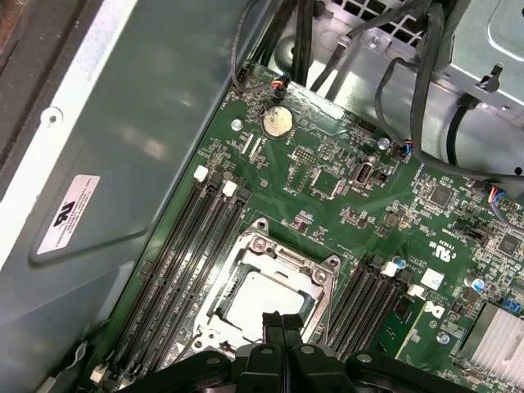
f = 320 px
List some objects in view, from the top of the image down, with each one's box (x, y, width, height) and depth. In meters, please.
- black cable: [230, 0, 42, 93], 0.185 m
- black cable: [291, 0, 15, 84], 0.229 m
- black cable: [299, 0, 15, 86], 0.226 m
- black cable: [410, 3, 114, 180], 0.149 m
- black cable: [374, 57, 45, 89], 0.223 m
- green motherboard: [81, 83, 443, 309], 0.222 m
- black cable: [446, 93, 35, 73], 0.224 m
- black memory slot: [115, 183, 90, 169], 0.221 m
- black memory slot: [122, 185, 95, 185], 0.221 m
- black memory slot: [137, 197, 91, 168], 0.218 m
- black cable: [489, 202, 35, 32], 0.205 m
- black memory slot: [330, 272, 48, 81], 0.218 m
- black memory slot: [338, 275, 56, 83], 0.218 m
- silver heat sink: [462, 304, 62, 84], 0.213 m

